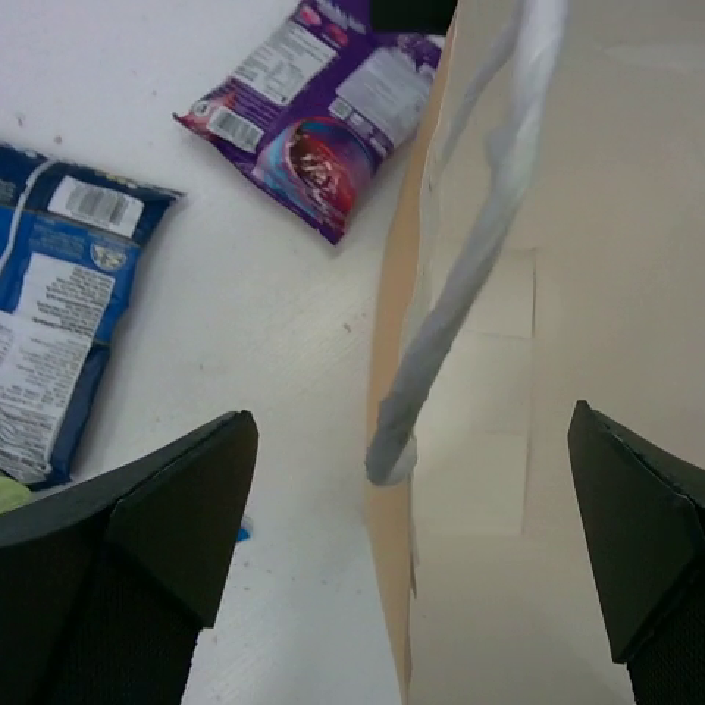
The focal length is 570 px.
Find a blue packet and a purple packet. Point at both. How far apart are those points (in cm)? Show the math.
Blue packet: at (55, 234), depth ≈ 34.7 cm
Purple packet: at (329, 96), depth ≈ 40.0 cm
Difference across the image ≈ 19.2 cm
Depth difference = 40.0 - 34.7 = 5.3 cm
Distance = sqrt(difference across the image^2 + depth difference^2) = sqrt(19.2^2 + 5.3^2) = 19.9 cm
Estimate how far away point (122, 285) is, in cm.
35.6
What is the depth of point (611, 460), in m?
0.121
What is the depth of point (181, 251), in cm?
39.0
